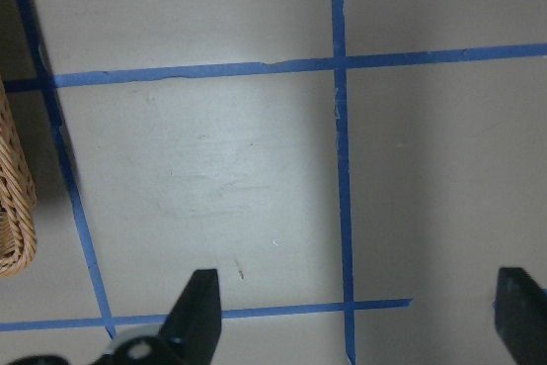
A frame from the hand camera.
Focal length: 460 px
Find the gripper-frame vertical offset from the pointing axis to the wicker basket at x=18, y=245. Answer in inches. 2.3in down
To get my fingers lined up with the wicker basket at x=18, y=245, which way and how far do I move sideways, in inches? 9.6in to the left
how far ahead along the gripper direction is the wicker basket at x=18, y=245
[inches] 6.8in
